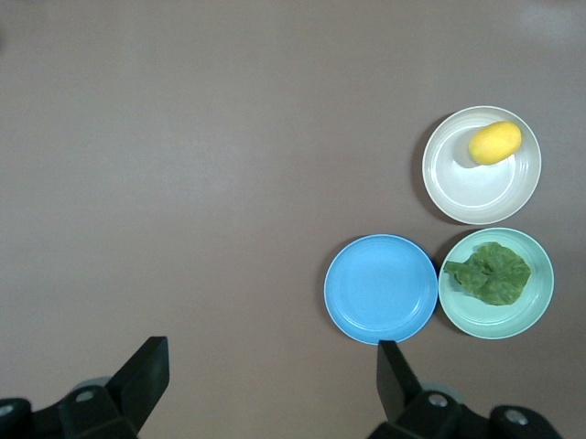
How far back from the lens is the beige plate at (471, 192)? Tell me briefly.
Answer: The beige plate at (471, 192) lies at roughly 61.2 cm from the camera.
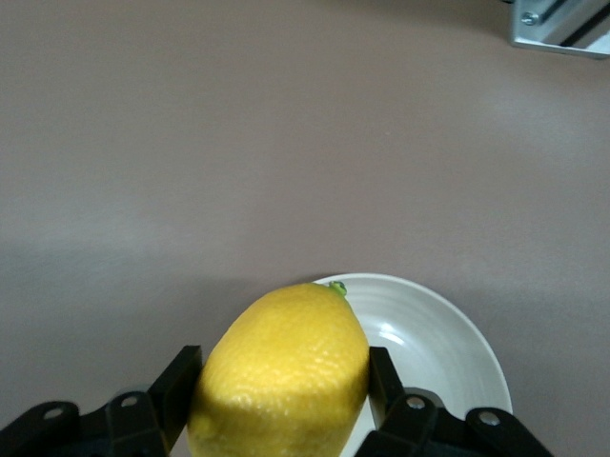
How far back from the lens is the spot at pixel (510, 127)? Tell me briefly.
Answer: The spot at pixel (510, 127) lies at roughly 29.1 cm from the camera.
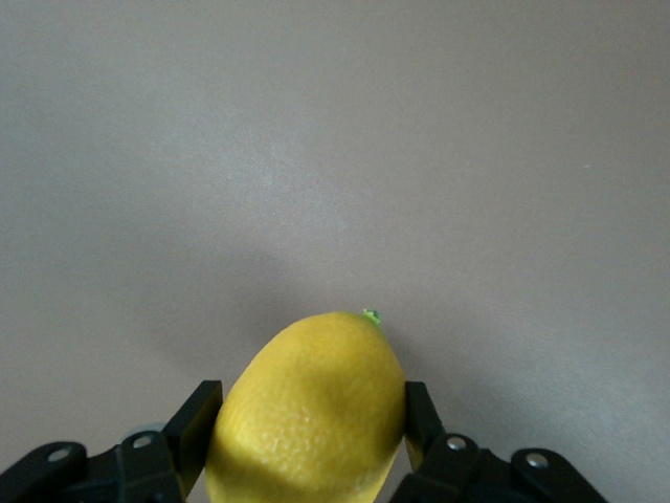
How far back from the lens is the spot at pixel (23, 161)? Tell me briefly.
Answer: The spot at pixel (23, 161) lies at roughly 24.3 cm from the camera.
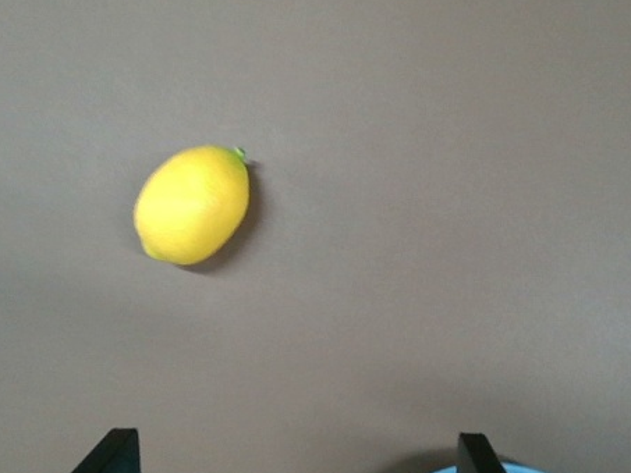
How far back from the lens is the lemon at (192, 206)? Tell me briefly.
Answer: The lemon at (192, 206) lies at roughly 34.1 cm from the camera.
